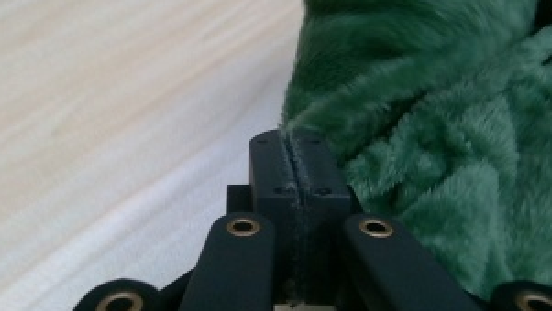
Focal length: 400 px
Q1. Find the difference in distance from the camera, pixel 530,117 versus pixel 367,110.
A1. about 1.4 inches

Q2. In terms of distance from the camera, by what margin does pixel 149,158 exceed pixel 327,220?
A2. about 4.1 inches

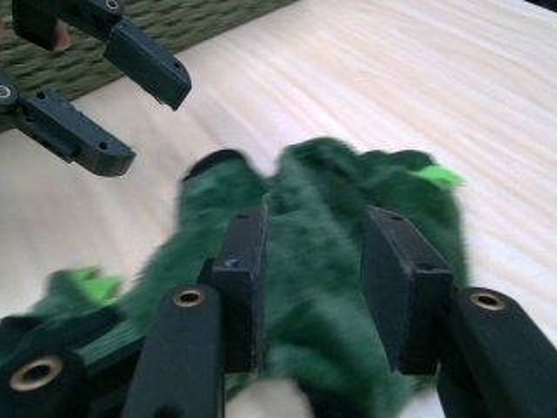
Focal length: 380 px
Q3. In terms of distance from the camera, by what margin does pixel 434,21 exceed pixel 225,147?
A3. about 2.7 inches

